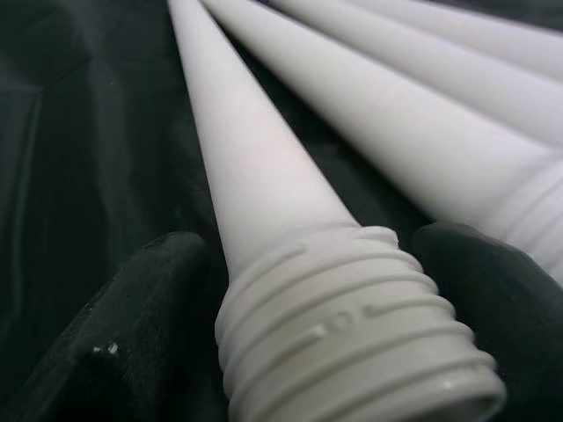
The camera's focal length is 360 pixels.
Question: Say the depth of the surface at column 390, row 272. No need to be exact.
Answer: around 6 cm

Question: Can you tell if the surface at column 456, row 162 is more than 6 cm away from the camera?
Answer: yep

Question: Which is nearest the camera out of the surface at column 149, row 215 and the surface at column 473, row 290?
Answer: the surface at column 473, row 290

